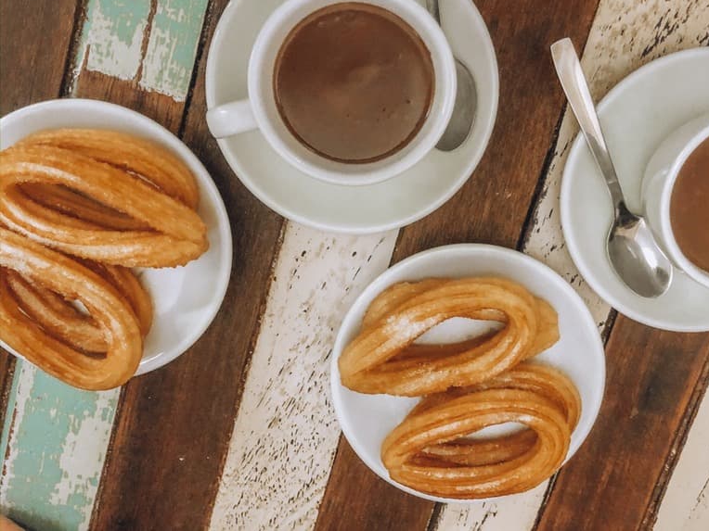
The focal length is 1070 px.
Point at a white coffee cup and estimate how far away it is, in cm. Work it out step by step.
Position in the image: (268, 107)
Edge pixels: (207, 117), (452, 56)
Size in the image = sqrt((452 - 207)^2 + (117 - 56)^2) = 252 px
Actual size: about 11.8 cm
Depth = focal length * actual size / size in the image = 1070 * 11.8 / 252 = 50.1 cm
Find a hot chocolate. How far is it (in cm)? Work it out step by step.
Position in the image: (353, 82)
Edge pixels: (297, 26), (410, 139)
Size in the image = sqrt((410 - 297)^2 + (139 - 26)^2) = 160 px
Actual size: about 7.7 cm
Depth = focal length * actual size / size in the image = 1070 * 7.7 / 160 = 51.5 cm
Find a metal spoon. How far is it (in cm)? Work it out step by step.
Position in the image: (625, 223)
Edge pixels: (559, 42), (653, 296)
Size in the image = sqrt((653 - 559)^2 + (296 - 42)^2) = 271 px
Actual size: about 13.9 cm
Depth = focal length * actual size / size in the image = 1070 * 13.9 / 271 = 54.9 cm
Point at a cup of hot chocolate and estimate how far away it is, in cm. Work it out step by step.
Position in the image: (346, 83)
Edge pixels: (207, 115), (452, 59)
Size in the image = sqrt((452 - 207)^2 + (115 - 59)^2) = 251 px
Actual size: about 12.1 cm
Depth = focal length * actual size / size in the image = 1070 * 12.1 / 251 = 51.6 cm
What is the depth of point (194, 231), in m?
0.55
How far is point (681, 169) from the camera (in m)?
0.51
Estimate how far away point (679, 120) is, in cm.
54.0
